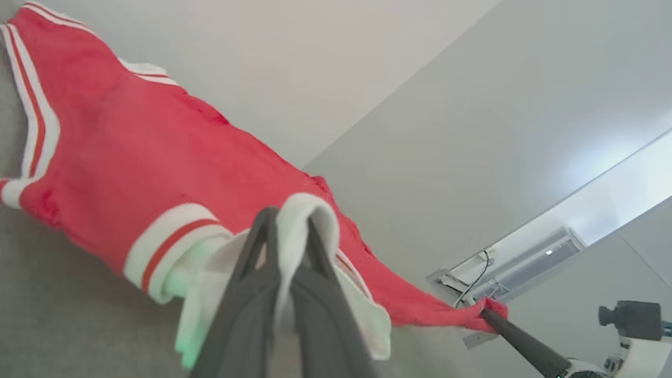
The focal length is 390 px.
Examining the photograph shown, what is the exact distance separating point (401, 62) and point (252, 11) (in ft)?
0.962

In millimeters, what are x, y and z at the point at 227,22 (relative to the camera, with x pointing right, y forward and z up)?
(-156, 532, 240)

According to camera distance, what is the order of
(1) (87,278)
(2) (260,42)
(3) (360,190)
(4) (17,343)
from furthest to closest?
(3) (360,190) > (2) (260,42) > (1) (87,278) > (4) (17,343)

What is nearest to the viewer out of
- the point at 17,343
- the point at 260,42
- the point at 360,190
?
the point at 17,343

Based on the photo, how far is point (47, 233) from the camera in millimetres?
177

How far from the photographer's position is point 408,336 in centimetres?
48.1

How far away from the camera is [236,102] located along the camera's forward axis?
62.8 cm

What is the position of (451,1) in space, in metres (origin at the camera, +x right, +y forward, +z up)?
(0.192, 0.658, 0.314)

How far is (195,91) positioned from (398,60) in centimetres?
36.0

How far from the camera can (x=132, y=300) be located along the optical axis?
0.195 metres

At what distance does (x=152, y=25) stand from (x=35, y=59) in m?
0.290

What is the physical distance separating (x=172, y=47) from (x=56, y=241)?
1.397 feet

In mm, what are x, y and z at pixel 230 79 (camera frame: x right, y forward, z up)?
(-167, 596, 176)

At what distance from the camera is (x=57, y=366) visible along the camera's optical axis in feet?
0.487

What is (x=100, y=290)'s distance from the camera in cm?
18.3

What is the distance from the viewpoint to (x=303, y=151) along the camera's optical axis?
0.766 metres

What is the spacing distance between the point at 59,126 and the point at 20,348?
0.442ft

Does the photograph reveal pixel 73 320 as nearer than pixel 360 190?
Yes

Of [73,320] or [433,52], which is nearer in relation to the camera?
[73,320]

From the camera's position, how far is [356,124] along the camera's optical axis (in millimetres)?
768

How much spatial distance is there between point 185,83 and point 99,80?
319 mm

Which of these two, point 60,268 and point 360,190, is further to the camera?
point 360,190

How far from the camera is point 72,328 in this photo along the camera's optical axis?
0.530ft
